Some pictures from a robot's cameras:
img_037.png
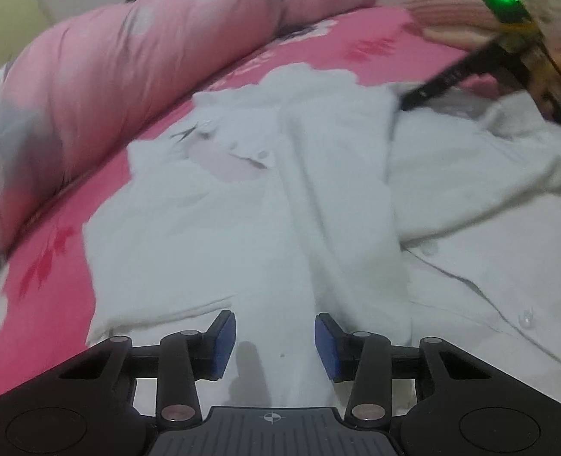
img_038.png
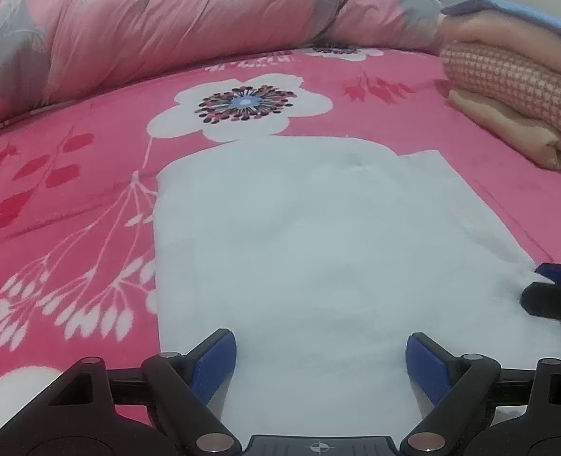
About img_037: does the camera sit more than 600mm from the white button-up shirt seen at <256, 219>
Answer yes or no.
No.
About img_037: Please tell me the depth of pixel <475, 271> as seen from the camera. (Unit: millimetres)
156mm.
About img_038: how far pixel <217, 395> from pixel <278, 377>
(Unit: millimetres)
28mm.
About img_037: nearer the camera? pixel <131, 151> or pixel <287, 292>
Pixel <287, 292>.
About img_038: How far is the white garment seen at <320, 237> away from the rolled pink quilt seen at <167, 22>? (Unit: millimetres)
515mm.
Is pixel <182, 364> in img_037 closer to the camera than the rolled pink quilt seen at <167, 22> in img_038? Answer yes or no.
Yes.
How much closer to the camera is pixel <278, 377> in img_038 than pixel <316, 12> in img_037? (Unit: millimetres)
559mm.
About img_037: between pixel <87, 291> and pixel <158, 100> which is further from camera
Pixel <158, 100>.
